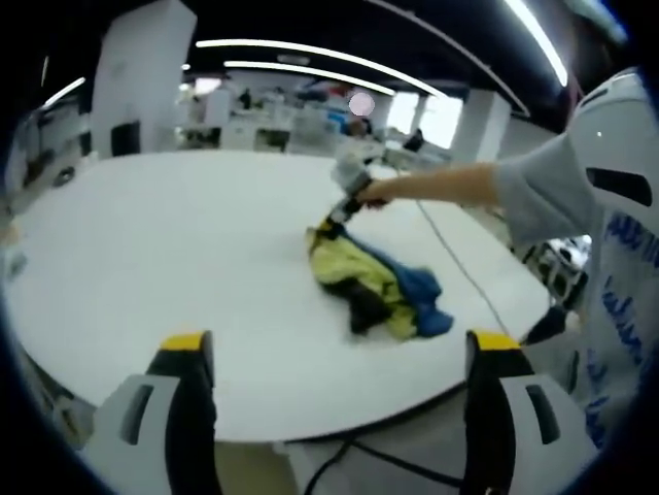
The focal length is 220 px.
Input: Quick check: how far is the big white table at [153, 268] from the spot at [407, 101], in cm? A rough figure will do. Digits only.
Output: 750
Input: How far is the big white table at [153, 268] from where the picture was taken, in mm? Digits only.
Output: 296
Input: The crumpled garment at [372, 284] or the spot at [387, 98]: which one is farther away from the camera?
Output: spot at [387, 98]
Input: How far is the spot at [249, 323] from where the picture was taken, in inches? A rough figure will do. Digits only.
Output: 11
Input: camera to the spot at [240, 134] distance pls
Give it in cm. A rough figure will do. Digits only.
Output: 198
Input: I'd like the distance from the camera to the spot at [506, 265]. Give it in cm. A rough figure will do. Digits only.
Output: 62
